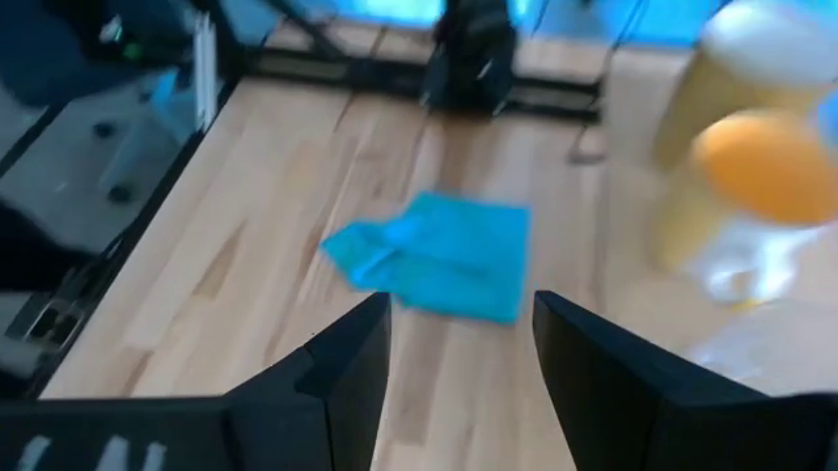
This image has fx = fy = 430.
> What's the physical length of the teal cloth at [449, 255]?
234 millimetres
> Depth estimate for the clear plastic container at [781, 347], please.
290 millimetres
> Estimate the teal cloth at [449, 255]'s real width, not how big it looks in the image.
138 millimetres
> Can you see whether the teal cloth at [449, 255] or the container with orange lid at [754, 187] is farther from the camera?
the teal cloth
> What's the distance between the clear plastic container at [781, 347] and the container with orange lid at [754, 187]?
127 millimetres
